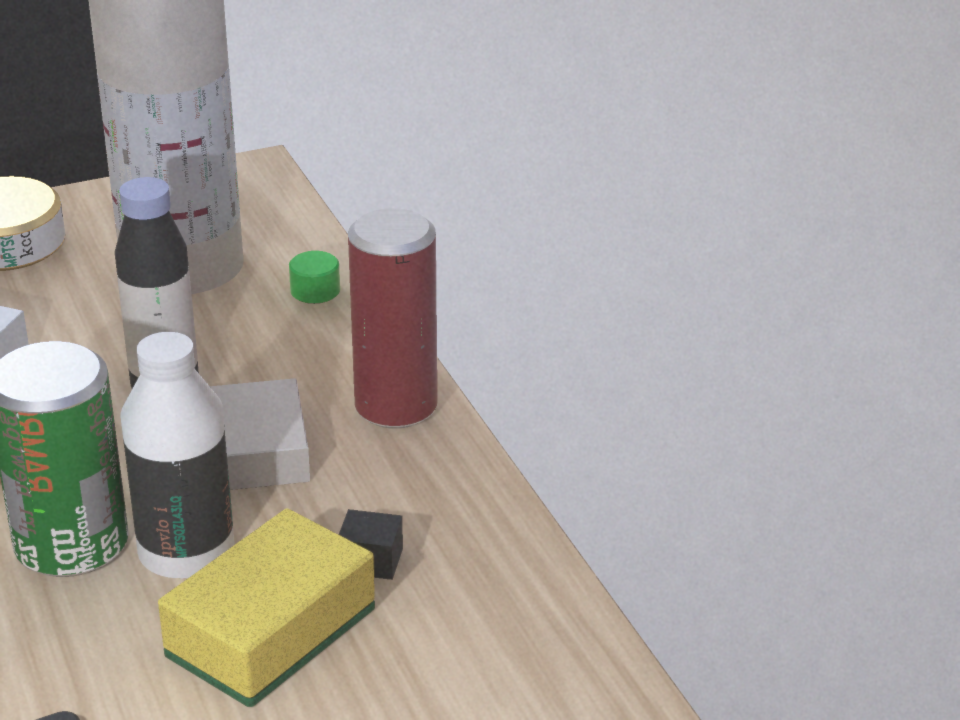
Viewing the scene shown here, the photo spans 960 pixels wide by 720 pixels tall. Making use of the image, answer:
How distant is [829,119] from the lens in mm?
2963

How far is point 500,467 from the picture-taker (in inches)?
45.27

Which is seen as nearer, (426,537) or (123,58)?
(426,537)

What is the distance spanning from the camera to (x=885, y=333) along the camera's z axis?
244.9cm

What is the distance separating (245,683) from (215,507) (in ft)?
0.39

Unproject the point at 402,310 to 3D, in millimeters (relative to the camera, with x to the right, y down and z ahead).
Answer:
(-47, -30, 1130)

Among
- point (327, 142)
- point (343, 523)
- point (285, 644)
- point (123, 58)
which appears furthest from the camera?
point (327, 142)

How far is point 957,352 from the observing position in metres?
2.41

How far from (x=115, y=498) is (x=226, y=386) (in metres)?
0.14

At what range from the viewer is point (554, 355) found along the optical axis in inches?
94.56

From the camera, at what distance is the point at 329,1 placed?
3341mm

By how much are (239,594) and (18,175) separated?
850 millimetres

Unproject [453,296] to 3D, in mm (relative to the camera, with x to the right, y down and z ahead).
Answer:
(-36, -85, 2519)

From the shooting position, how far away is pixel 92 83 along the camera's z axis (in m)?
1.71

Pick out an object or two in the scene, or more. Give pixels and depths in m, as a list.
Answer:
- bottle (151, 269): 1.153 m
- cylinder (314, 277): 1.291 m

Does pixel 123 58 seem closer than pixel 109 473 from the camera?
No

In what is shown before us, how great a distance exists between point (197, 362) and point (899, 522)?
1134mm

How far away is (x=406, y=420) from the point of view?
1.18 m
